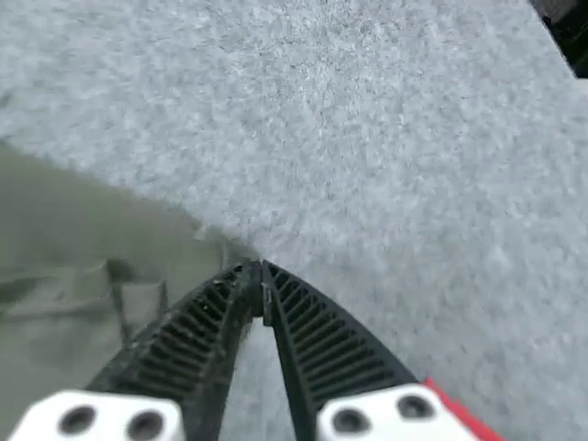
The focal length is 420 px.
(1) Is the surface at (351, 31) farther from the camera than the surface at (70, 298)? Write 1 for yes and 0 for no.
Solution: 1
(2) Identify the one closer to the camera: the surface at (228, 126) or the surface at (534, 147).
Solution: the surface at (228, 126)
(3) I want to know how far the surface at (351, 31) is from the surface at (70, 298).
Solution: 0.178 meters
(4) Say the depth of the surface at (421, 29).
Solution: 0.217 meters
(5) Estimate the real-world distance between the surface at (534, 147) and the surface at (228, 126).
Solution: 0.174 meters
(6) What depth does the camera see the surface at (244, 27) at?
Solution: 0.192 meters
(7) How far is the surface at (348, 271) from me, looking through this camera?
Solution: 0.208 meters
